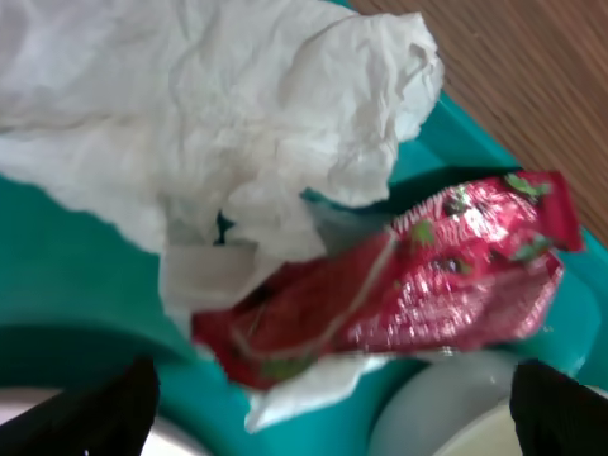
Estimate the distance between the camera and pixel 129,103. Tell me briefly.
Maybe 12.0 centimeters.

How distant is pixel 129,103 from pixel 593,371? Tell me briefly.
Close to 24.1 centimeters.

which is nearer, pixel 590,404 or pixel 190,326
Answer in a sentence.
Pixel 590,404 is in front.

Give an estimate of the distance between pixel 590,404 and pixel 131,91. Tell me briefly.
About 13.1 centimeters.

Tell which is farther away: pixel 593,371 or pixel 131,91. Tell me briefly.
Pixel 593,371, I'd say.

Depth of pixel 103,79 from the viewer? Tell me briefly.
Looks like 11.9 centimeters.

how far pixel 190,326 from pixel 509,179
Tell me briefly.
11.4 centimeters

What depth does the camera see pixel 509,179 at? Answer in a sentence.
It's 13.3 centimeters away.

